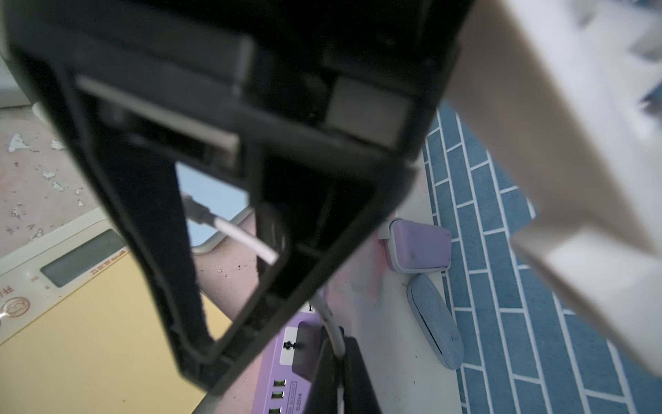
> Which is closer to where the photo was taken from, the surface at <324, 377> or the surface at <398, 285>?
surface at <324, 377>
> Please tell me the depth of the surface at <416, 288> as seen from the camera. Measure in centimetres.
40.1
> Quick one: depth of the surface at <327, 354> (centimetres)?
8.2
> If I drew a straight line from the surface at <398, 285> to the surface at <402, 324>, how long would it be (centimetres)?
6.0
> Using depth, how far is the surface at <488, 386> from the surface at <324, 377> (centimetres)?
49.5
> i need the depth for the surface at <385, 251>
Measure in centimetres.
41.4
